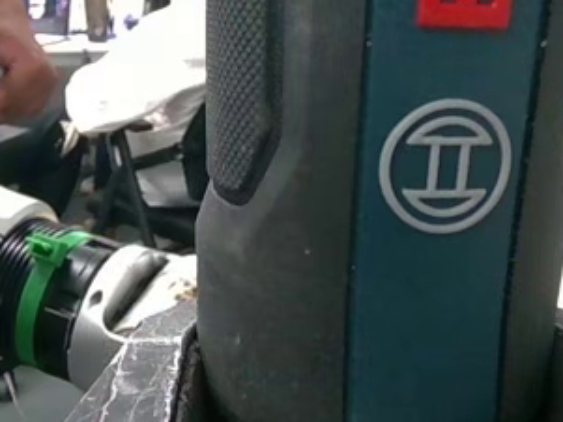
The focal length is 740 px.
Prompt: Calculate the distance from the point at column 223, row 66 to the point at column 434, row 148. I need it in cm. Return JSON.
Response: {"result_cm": 2}

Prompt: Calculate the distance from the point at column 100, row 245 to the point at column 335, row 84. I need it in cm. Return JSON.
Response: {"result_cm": 21}

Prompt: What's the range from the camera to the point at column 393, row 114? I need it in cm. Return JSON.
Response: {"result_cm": 6}

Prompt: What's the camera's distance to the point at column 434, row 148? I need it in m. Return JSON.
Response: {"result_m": 0.06}

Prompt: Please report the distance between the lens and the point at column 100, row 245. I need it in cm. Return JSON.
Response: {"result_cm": 26}

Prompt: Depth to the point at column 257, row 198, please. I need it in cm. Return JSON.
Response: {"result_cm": 7}

